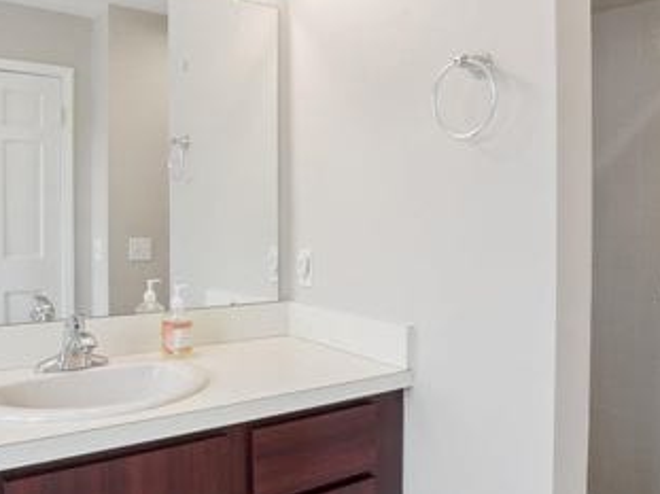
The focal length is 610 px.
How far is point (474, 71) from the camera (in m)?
1.387
